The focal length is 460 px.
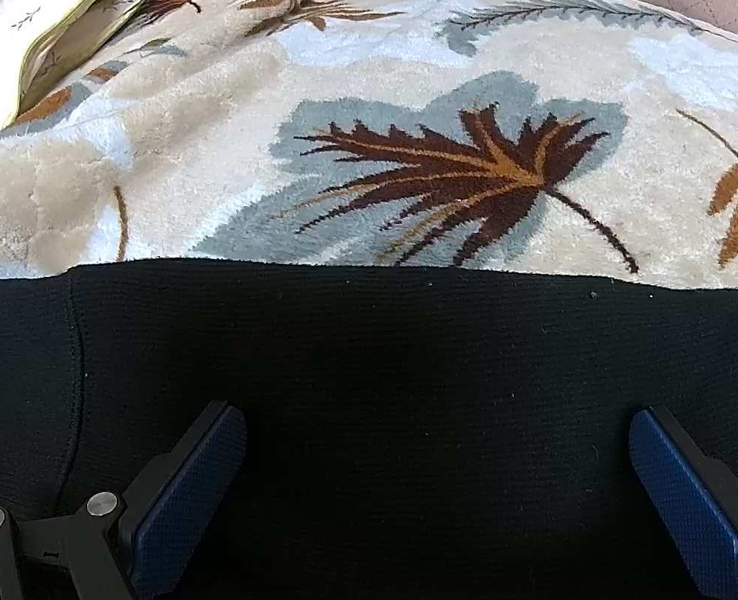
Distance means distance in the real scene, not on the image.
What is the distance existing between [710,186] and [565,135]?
0.064 meters

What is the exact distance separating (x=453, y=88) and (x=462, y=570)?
18.0 centimetres

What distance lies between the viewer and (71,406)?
0.367ft

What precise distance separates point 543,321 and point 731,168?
135 mm

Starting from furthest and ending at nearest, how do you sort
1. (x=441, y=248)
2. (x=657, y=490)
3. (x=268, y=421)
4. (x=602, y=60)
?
(x=602, y=60), (x=441, y=248), (x=268, y=421), (x=657, y=490)

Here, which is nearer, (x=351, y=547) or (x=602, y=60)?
(x=351, y=547)

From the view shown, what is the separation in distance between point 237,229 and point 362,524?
0.328 feet

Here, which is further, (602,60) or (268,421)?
(602,60)

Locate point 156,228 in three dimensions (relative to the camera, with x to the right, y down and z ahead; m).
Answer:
(-0.079, -0.025, 0.154)

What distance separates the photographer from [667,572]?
7.6 cm

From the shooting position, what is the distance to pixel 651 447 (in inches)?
3.27

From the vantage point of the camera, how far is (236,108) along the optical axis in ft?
0.625

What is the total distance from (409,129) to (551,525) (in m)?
0.144

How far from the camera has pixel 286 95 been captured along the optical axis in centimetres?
19.3

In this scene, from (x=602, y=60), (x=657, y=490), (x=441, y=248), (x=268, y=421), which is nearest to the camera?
(x=657, y=490)

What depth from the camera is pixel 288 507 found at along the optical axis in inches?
3.91

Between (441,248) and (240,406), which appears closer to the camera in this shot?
(240,406)

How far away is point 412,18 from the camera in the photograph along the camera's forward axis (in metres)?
0.230

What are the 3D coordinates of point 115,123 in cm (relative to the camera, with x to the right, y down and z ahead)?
(-11.2, -7.3, 16.5)

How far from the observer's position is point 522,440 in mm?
95

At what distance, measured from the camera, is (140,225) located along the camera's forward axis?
0.509ft

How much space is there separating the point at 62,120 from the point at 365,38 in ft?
0.526

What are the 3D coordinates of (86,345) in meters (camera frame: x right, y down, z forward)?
(-0.084, 0.013, 0.116)
